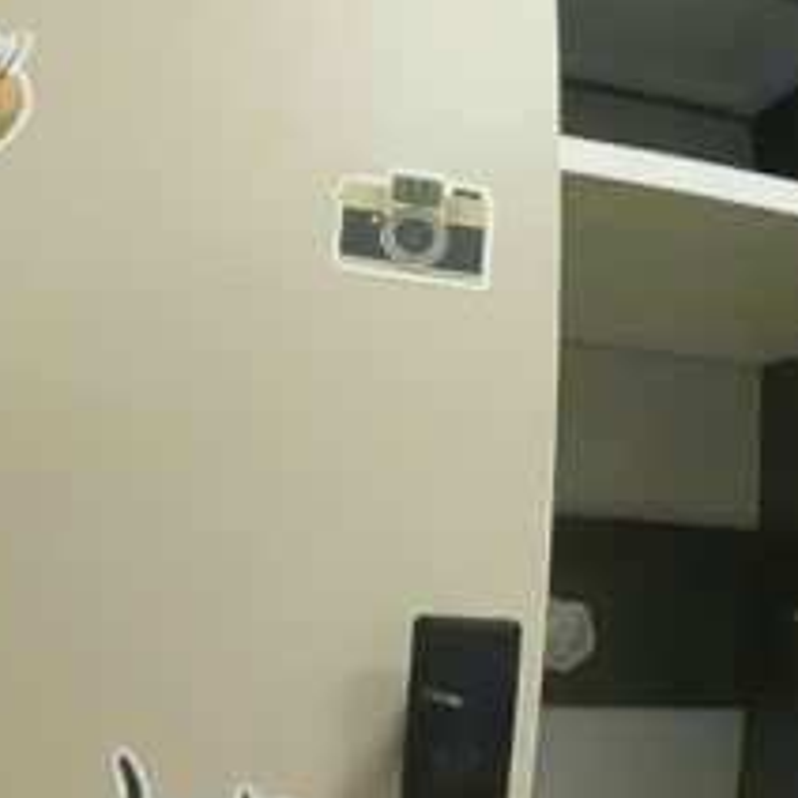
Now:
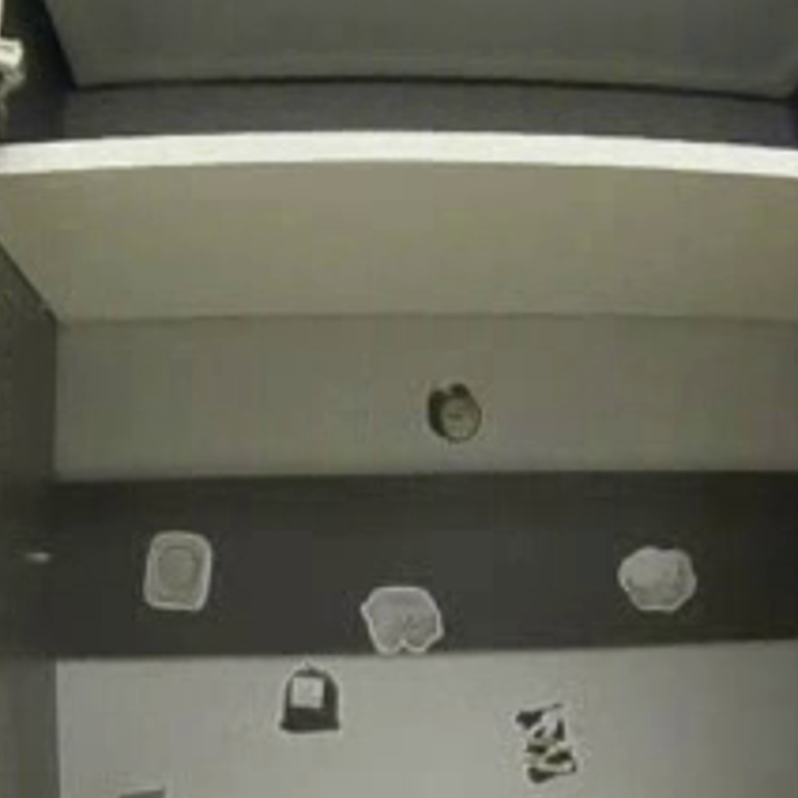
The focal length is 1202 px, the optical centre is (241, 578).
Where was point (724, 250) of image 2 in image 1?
[682, 279]
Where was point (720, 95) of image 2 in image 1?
[683, 106]
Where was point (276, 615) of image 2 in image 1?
hidden
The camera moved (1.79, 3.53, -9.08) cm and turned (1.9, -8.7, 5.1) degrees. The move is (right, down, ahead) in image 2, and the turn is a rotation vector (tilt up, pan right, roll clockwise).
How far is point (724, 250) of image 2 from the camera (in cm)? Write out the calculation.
Match in image 1: (682, 279)
Lens distortion: too large to triangulate
Depth ≈ 57.8 cm
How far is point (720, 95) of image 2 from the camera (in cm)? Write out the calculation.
Match in image 1: (683, 106)
Lens distortion: too large to triangulate
Depth ≈ 71.9 cm
